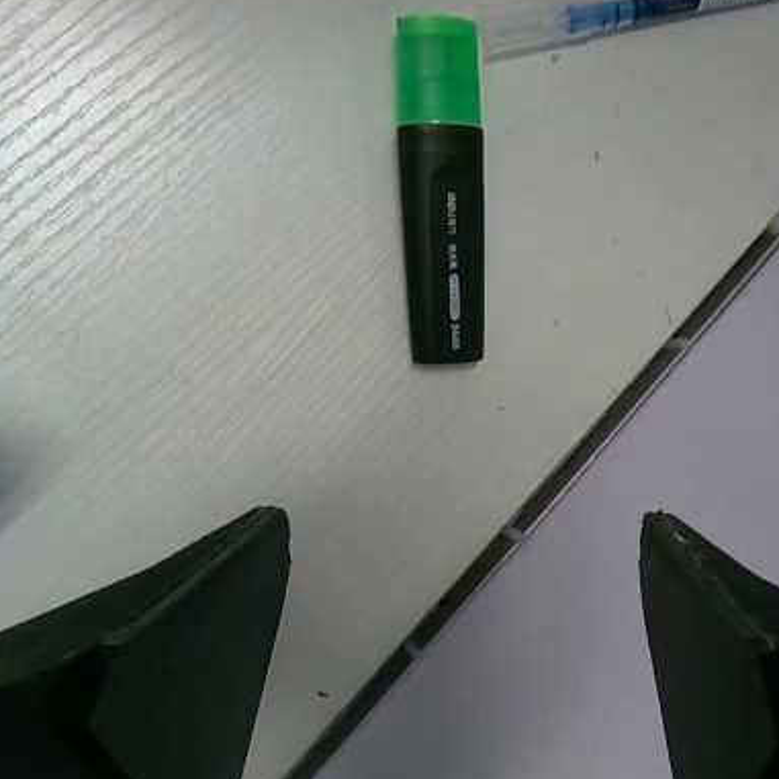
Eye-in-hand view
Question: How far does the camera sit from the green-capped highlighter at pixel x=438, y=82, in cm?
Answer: 24.1

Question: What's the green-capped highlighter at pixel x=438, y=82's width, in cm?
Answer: 2.6

